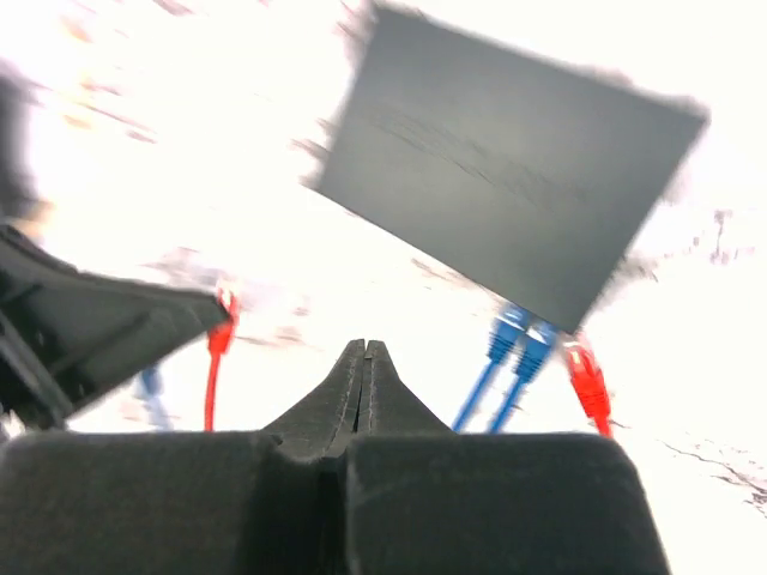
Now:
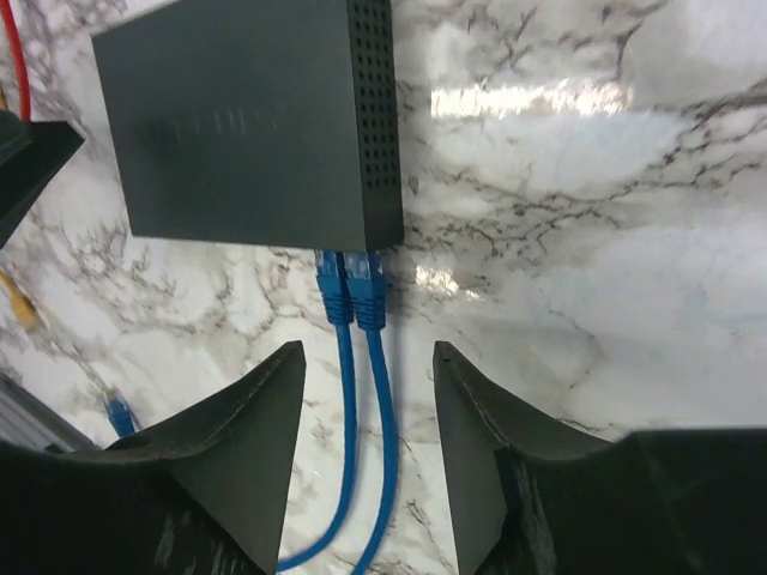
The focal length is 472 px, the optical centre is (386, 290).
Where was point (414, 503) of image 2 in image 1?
hidden
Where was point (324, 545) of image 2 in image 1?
hidden
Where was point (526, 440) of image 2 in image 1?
on the gripper
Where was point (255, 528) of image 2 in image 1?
on the gripper
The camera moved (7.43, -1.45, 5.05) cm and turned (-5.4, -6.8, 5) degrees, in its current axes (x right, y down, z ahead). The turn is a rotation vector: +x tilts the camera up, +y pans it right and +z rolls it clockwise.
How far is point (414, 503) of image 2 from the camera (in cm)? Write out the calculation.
In image 1: hidden, so can't triangulate
Depth by eye ≈ 22.0 cm
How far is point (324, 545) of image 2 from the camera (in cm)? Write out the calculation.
In image 1: hidden, so can't triangulate
Depth by eye ≈ 26.8 cm
